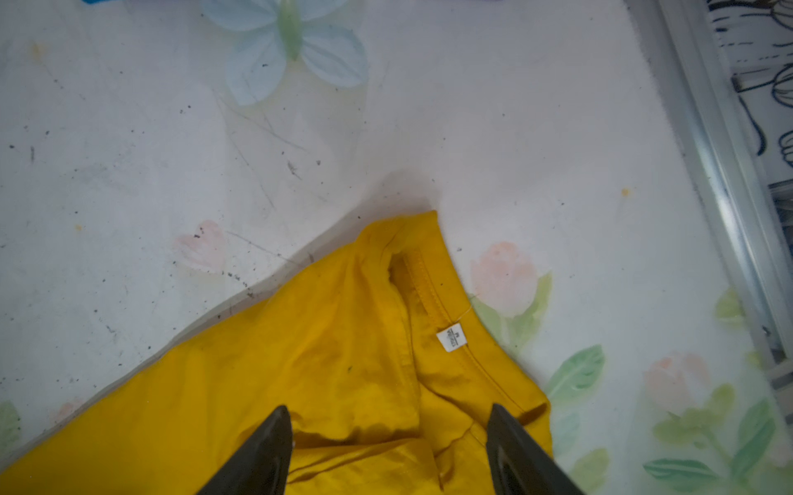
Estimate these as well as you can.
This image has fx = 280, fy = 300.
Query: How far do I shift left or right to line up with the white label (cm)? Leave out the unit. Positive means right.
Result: 4.4
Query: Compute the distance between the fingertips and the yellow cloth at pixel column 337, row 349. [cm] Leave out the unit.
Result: 9.0
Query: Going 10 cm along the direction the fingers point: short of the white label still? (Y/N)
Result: N.
